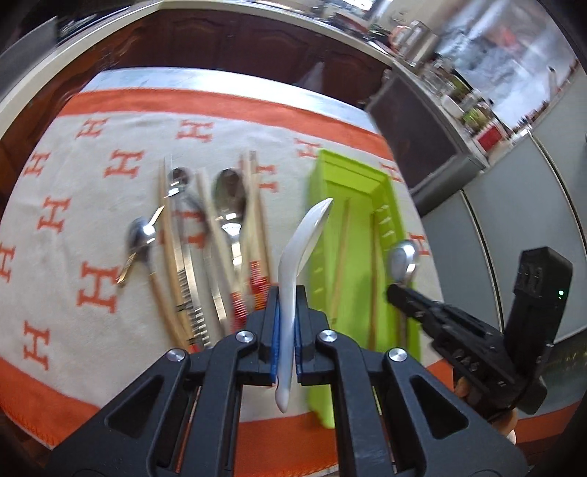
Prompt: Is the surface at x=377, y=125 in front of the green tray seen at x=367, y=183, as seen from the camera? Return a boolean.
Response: false

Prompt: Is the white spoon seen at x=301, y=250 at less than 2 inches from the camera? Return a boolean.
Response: false

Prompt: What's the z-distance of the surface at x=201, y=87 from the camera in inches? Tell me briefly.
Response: 13.0 inches from the camera.

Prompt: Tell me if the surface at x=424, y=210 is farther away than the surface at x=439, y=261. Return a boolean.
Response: true

